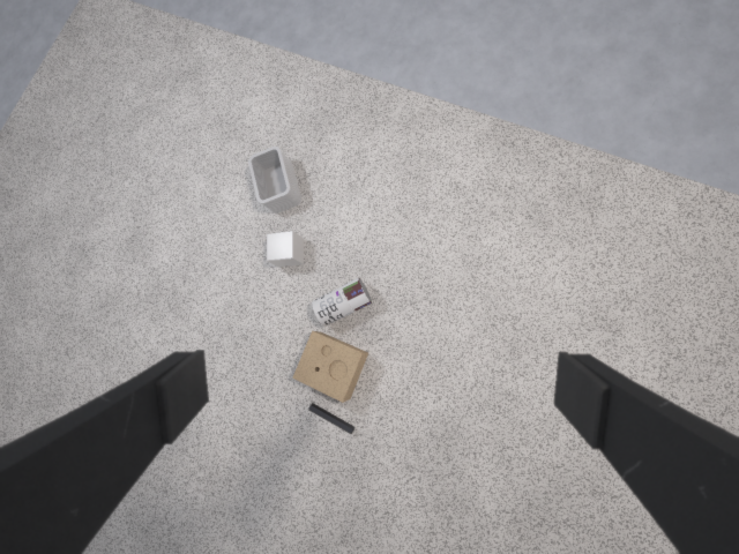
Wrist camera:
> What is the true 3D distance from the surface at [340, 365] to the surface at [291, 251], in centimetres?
Around 14.3 cm
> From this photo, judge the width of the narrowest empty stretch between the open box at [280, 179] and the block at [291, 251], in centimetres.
Around 3.9 cm
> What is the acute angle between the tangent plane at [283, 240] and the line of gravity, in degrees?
Around 90 deg
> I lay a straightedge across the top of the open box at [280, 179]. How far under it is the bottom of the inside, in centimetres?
Around 3.3 cm
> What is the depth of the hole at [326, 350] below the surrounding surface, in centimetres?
Around 0.3 cm
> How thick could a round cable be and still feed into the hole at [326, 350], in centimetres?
Around 1.2 cm
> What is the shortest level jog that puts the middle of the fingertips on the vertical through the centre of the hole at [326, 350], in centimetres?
Around 11.8 cm
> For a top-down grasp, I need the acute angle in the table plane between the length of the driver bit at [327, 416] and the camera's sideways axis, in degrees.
Around 25 deg
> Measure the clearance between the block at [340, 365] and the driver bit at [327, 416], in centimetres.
Around 2.1 cm
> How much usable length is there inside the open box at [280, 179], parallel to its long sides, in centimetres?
Around 6.1 cm
